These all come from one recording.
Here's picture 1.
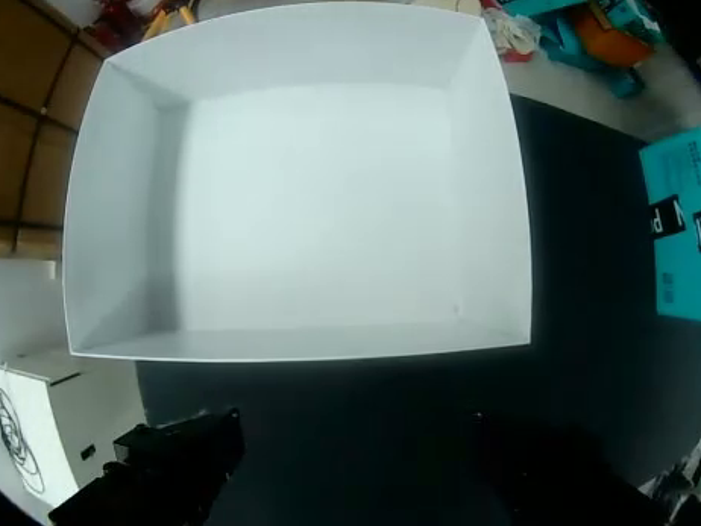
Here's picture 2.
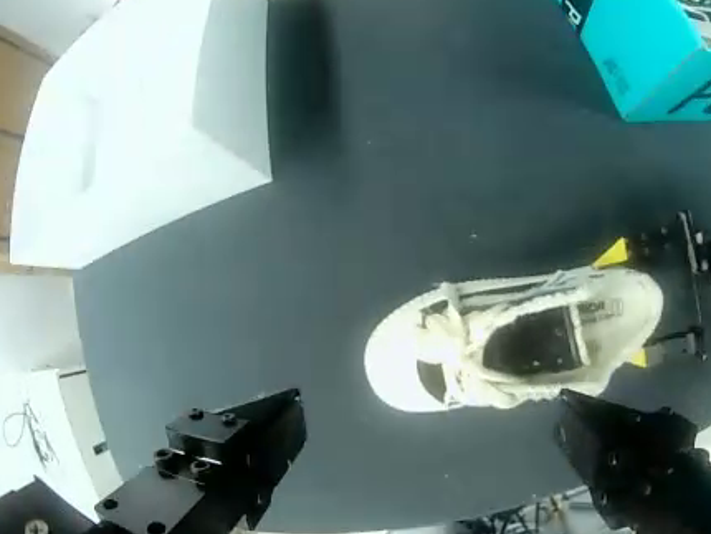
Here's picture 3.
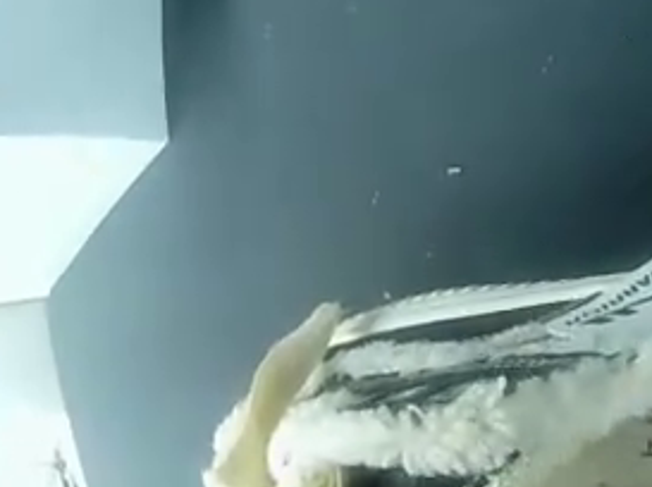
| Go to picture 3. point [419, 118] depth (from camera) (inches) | 7 |
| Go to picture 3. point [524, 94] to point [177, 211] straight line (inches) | 9 |
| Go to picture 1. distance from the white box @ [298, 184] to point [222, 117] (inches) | 5 |
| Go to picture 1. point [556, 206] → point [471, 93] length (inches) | 8 |
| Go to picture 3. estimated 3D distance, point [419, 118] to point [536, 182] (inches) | 2 |
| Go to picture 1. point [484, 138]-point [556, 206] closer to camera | point [484, 138] |
